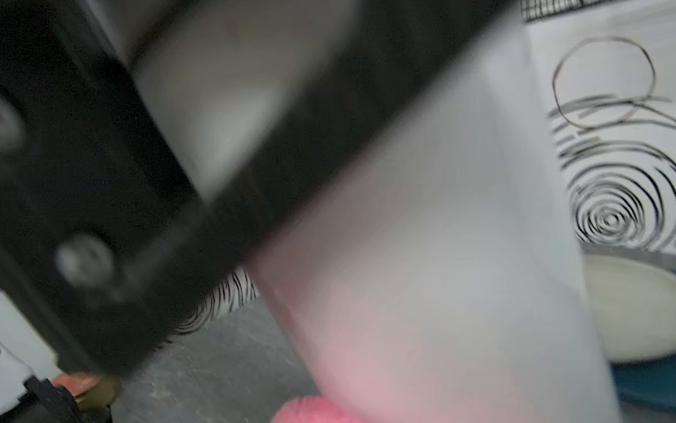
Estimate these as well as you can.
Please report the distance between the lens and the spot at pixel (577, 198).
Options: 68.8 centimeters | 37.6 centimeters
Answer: 68.8 centimeters
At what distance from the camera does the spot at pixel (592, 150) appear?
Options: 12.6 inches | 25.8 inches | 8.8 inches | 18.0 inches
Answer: 25.8 inches
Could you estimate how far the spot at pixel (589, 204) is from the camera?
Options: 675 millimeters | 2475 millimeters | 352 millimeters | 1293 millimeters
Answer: 675 millimeters
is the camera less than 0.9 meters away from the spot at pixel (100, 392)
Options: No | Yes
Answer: Yes
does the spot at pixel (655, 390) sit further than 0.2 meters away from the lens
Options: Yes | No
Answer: Yes
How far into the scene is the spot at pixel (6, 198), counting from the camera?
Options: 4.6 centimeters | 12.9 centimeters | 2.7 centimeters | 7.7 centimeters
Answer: 4.6 centimeters
